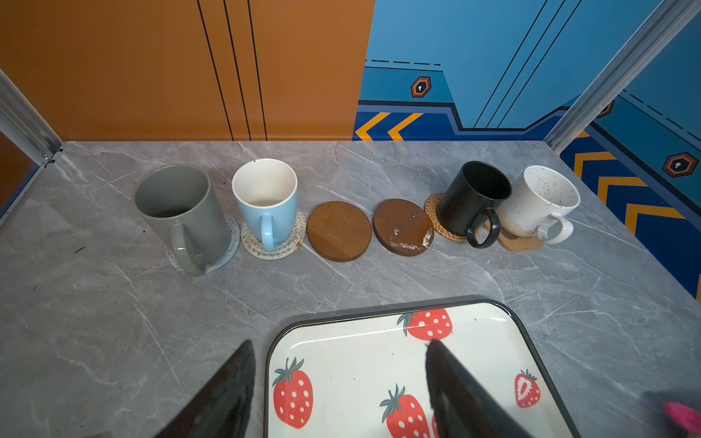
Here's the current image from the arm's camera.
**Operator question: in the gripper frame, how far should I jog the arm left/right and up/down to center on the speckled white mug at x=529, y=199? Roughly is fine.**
31 centimetres right and 7 centimetres down.

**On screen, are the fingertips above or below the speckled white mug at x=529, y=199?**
Below.

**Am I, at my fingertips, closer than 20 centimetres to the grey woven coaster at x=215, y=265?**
No.

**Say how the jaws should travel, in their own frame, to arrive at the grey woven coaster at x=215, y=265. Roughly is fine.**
18 centimetres left, 13 centimetres down and 23 centimetres forward.

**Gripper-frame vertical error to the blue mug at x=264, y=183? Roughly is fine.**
4 centimetres down.

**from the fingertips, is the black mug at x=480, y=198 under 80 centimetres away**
Yes.

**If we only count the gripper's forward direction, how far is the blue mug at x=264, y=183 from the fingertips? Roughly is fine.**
28 centimetres.

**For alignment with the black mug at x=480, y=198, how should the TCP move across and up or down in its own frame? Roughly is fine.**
22 centimetres right and 6 centimetres down.

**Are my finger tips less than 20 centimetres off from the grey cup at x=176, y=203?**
No.

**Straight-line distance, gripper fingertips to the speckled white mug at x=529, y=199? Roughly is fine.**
44 centimetres.

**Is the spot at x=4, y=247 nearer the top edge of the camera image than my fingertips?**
Yes.

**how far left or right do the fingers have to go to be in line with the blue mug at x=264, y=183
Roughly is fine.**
11 centimetres left.

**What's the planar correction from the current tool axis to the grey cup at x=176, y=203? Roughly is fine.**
22 centimetres left and 5 centimetres down.

